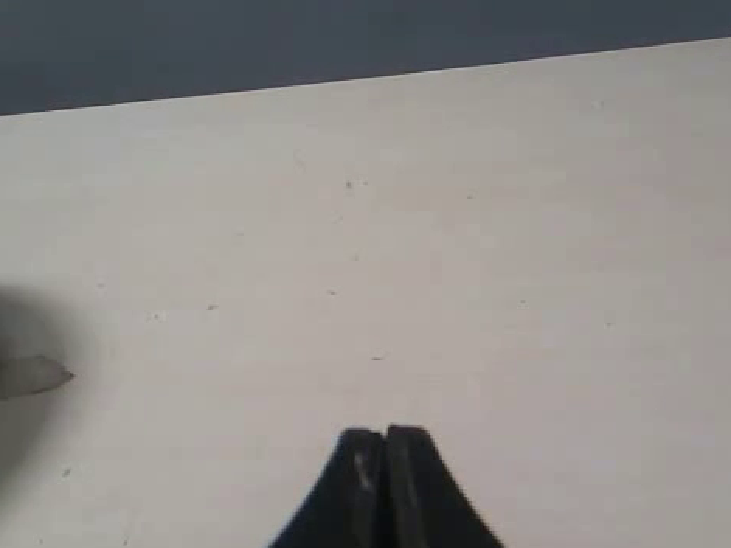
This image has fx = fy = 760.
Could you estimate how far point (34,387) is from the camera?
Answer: 395 mm.
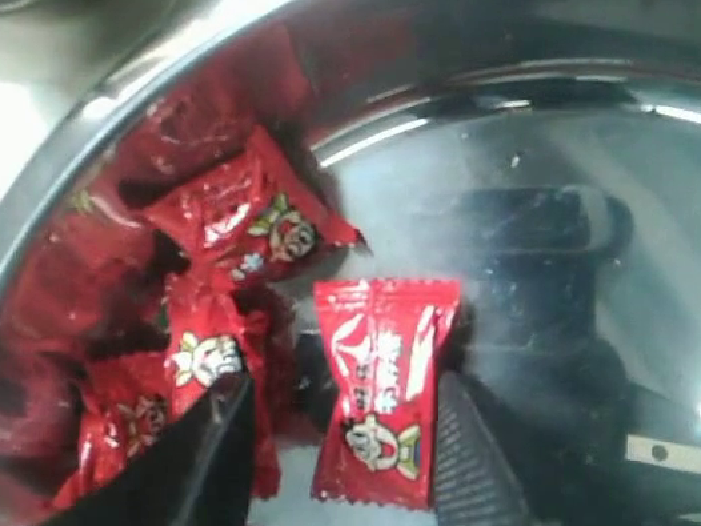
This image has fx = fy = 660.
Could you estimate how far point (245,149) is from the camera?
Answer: 128 mm.
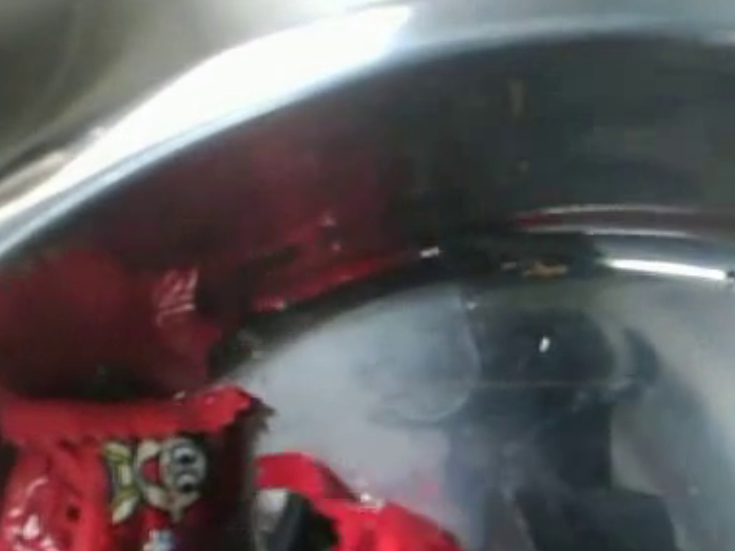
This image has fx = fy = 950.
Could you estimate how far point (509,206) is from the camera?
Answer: 120 mm.
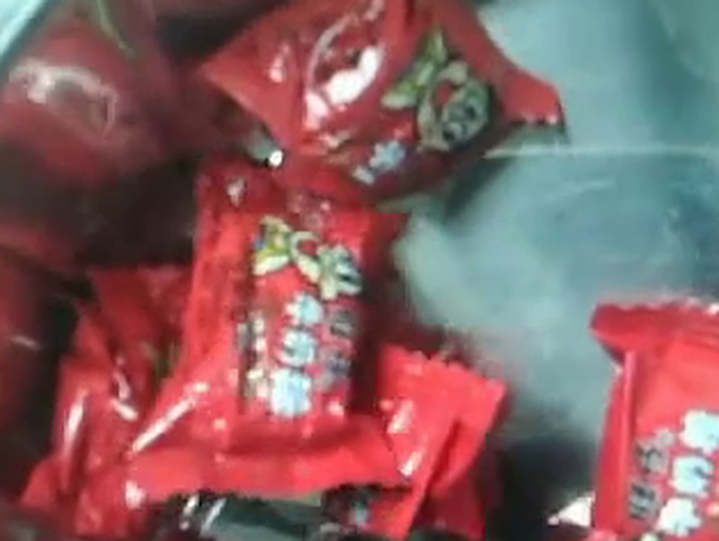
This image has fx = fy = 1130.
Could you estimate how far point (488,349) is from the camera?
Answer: 138 mm.
